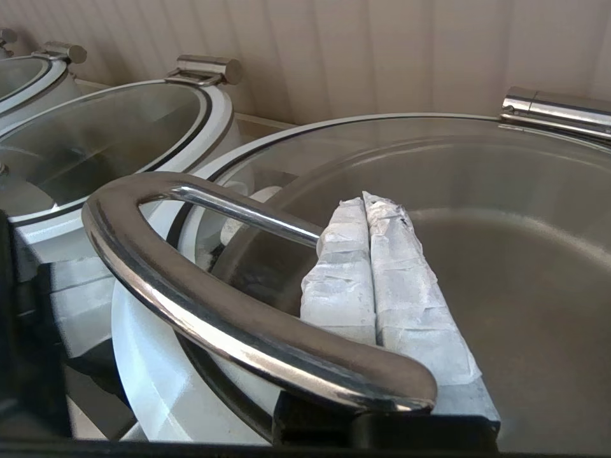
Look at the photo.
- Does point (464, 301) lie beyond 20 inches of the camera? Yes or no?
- no
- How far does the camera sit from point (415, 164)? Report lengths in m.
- Depth: 0.325 metres.
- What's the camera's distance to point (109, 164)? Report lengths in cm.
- 56.2 centimetres or so.
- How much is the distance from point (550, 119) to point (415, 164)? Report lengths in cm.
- Best guess: 11.1 centimetres.
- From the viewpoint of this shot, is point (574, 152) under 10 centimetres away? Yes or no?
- no
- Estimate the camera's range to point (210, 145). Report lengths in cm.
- Its depth is about 43.0 centimetres.
